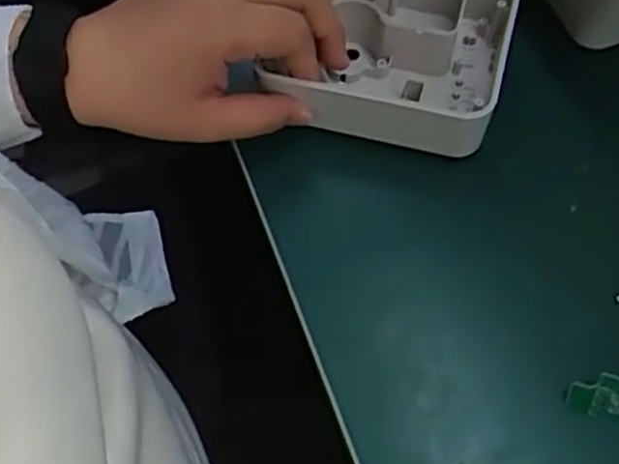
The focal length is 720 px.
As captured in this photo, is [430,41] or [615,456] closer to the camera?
[615,456]

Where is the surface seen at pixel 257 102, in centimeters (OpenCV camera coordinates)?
(-2.6, -6.6, 36.5)

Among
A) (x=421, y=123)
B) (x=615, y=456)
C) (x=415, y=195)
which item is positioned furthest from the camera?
(x=415, y=195)

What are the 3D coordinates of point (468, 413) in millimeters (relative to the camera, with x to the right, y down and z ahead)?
(73, 84, 344)

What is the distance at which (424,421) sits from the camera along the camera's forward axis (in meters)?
0.341

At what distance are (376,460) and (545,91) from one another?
8.46 inches

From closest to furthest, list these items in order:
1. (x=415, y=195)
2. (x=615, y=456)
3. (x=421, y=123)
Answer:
(x=615, y=456) < (x=421, y=123) < (x=415, y=195)

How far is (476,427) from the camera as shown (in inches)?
13.42

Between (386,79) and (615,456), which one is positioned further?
(386,79)

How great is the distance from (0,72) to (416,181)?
225mm

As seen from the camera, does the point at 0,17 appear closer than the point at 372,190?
Yes

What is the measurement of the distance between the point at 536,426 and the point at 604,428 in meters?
0.029

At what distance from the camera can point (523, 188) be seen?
0.394 metres

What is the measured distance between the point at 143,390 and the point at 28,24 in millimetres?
191

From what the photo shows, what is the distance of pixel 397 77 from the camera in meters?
0.416

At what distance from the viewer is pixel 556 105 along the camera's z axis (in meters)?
0.399

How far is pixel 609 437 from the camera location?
1.102 feet

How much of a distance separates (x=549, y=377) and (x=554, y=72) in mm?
166

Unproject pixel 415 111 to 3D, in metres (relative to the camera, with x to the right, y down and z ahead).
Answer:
(0.053, -0.061, 0.368)

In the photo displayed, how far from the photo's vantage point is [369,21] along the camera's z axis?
406mm

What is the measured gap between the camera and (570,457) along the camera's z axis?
0.335 metres

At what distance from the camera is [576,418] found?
1.119 ft

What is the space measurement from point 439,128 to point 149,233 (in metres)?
0.276
